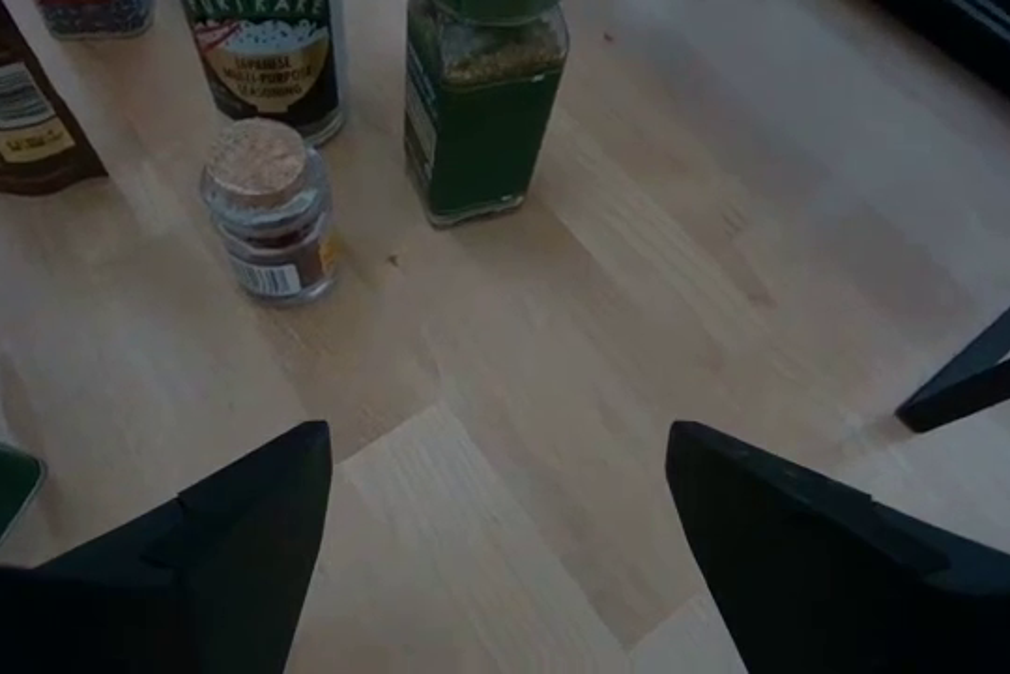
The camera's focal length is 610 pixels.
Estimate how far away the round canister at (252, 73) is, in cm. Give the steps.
True size: about 4.9 cm
Edges: (206, 73), (337, 73)
Size in pixels = 337 - 206 = 131 px
Distance = focal length * true size / size in pixels = 610 * 4.9 / 131 = 22.8 cm
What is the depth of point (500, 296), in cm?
24.2
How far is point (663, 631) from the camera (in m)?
0.19
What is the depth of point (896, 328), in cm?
24.9
